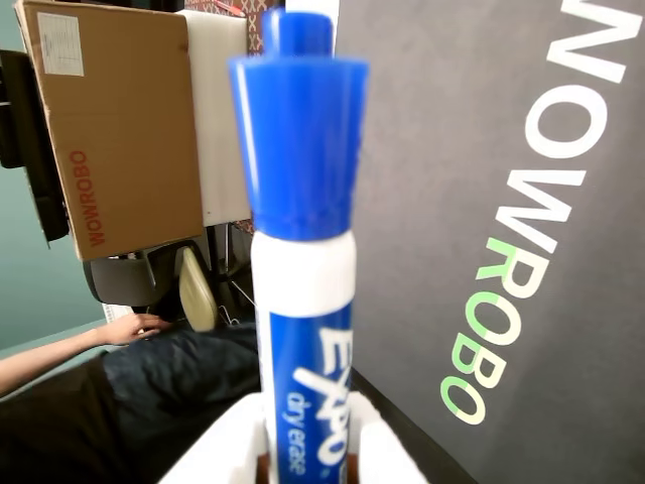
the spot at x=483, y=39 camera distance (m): 0.22
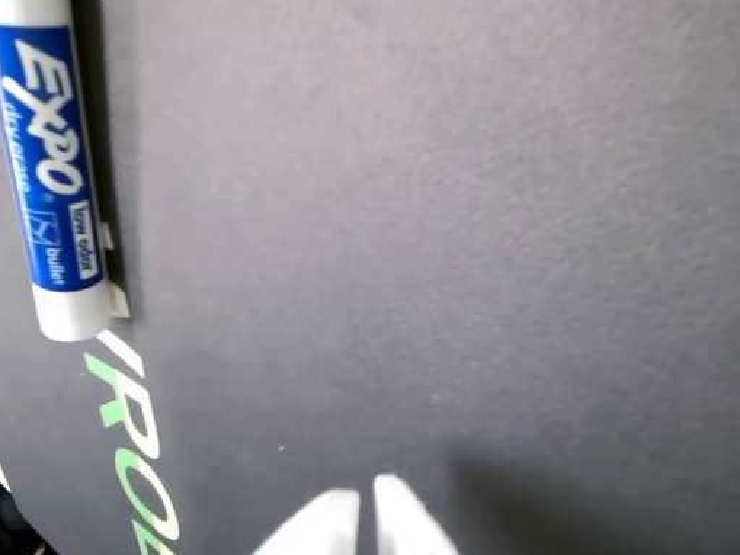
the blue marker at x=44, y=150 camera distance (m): 0.11
